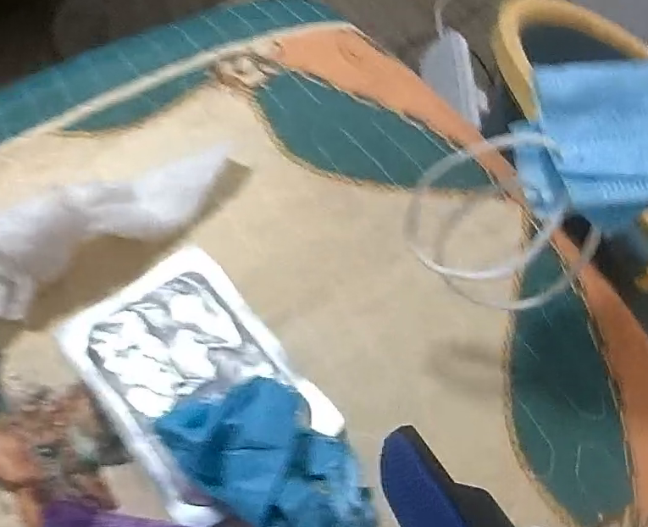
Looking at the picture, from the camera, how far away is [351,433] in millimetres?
187

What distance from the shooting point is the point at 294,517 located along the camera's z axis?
128 millimetres

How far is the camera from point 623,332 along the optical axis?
22.5 cm

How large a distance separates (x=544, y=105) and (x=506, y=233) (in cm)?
9.6

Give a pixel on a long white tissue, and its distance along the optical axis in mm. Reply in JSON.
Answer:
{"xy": [56, 224], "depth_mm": 178}

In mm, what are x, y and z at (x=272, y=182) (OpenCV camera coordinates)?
(-23, -37, 239)

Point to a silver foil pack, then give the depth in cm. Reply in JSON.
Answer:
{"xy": [161, 332], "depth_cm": 18.9}

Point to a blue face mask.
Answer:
(625, 144)

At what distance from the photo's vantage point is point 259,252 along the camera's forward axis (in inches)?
8.66

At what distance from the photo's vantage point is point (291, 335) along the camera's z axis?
20.3cm

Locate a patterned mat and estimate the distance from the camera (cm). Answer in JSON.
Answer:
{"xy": [365, 136], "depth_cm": 26.0}

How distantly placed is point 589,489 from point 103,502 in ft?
0.619

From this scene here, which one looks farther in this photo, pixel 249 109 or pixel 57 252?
pixel 249 109

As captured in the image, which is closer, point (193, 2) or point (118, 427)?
point (118, 427)

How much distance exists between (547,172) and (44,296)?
0.632 ft

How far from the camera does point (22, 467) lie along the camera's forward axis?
157 mm

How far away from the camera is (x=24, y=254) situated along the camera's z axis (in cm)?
17.4

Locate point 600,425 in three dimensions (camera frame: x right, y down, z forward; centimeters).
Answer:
(12.3, 6.4, 19.5)

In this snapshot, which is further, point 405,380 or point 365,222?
point 365,222

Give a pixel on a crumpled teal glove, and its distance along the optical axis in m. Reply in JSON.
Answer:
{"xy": [269, 464], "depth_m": 0.132}

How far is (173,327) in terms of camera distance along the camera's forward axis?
19.1cm

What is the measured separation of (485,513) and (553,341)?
0.150 m
